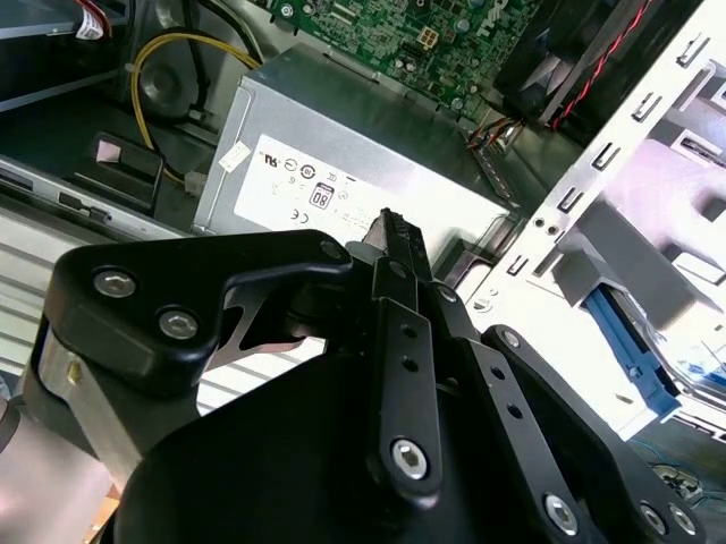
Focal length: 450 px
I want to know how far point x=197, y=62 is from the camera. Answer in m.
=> 0.319 meters
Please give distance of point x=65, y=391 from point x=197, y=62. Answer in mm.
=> 304 millimeters
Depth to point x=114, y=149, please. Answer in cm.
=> 20.7 centimeters
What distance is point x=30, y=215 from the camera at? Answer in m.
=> 0.207 meters
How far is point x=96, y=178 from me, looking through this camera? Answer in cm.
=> 20.9 centimeters
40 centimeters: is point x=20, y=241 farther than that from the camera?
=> no
